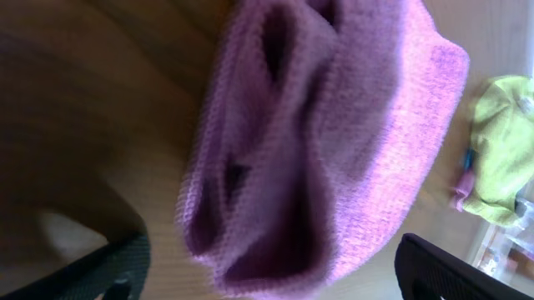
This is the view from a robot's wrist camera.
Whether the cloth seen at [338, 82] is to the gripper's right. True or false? true
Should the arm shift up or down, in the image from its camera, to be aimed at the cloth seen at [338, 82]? up
